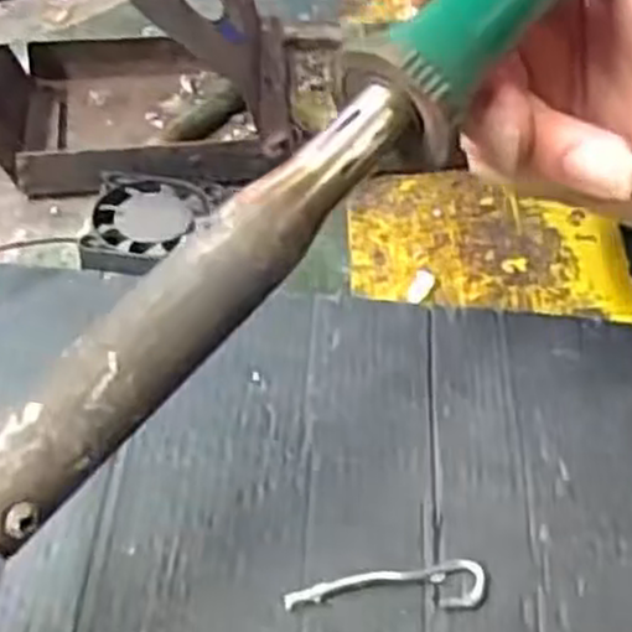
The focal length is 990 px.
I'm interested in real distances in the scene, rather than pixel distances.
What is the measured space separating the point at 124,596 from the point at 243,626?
2.9 centimetres

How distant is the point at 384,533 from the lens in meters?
0.248

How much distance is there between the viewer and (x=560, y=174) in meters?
0.239

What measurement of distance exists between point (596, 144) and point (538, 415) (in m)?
0.080

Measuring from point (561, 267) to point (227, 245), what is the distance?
0.530 feet

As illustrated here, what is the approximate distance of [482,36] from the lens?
22.0 centimetres

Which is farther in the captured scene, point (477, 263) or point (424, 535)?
point (477, 263)

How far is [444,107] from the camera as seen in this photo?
0.674 ft

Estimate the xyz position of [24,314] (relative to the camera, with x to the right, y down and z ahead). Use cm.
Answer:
(-8.7, -0.1, 29.4)

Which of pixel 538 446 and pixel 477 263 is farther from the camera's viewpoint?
pixel 477 263

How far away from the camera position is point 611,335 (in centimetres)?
29.8

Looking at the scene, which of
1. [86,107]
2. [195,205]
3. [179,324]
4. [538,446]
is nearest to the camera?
[179,324]

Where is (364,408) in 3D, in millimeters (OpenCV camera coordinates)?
(14, 26, 276)

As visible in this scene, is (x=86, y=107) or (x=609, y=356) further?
(x=86, y=107)

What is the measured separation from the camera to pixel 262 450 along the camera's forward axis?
0.863 ft

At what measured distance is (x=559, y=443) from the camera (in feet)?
0.879

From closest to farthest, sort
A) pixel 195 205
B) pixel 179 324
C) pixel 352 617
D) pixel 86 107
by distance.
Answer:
pixel 179 324 → pixel 352 617 → pixel 195 205 → pixel 86 107

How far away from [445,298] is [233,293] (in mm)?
131

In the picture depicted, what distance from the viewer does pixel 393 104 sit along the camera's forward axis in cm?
21.2

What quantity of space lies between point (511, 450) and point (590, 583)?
1.58 inches

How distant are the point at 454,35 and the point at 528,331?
109 mm

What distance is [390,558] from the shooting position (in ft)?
0.795

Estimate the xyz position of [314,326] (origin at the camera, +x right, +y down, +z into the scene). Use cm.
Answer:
(-0.1, 0.3, 29.4)
